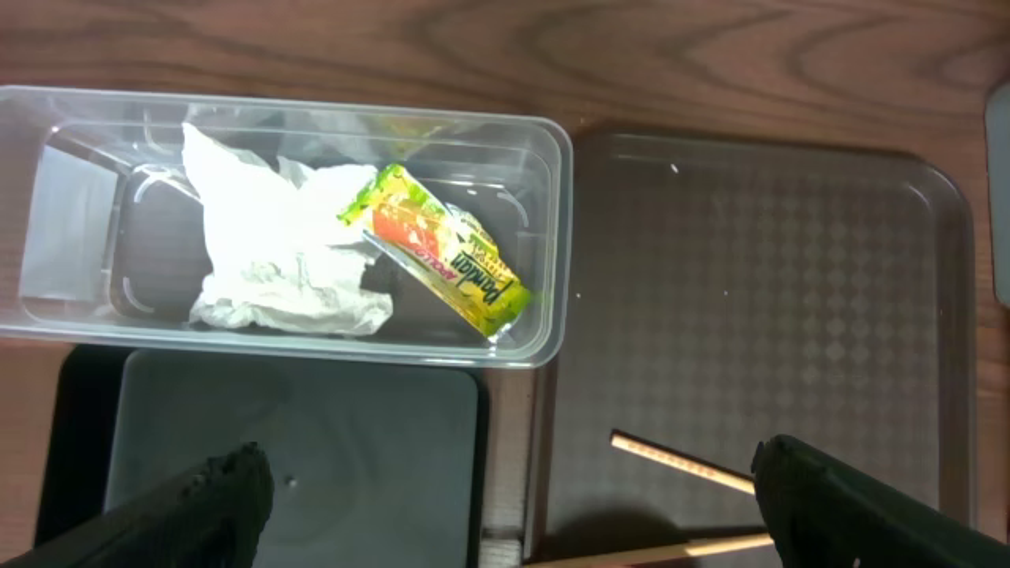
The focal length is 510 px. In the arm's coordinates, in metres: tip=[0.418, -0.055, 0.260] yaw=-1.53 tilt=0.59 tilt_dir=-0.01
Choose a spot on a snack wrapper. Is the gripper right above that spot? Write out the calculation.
Snack wrapper: pixel (436, 239)
Going straight down, the gripper lands at: (493, 382)
Error right in the image ≈ -0.040 m
Error up in the image ≈ 0.097 m
Image right, in the arm's axes = (cos(yaw), sin(yaw)) = (cos(-1.53), sin(-1.53)) = (0.041, -0.999)
Image up, in the arm's axes = (-sin(yaw), cos(yaw)) = (0.999, 0.041)
Move = error right · image right + error up · image up = -0.040 · (0.041, -0.999) + 0.097 · (0.999, 0.041) = (0.095, 0.044) m
Target = tip + move = (0.418, -0.055) + (0.095, 0.044) = (0.513, -0.011) m
Distance to move = √(0.095² + 0.044²) = 0.105 m
Lined up (within 0.02 m)? 0.105 ≥ 0.02, so no
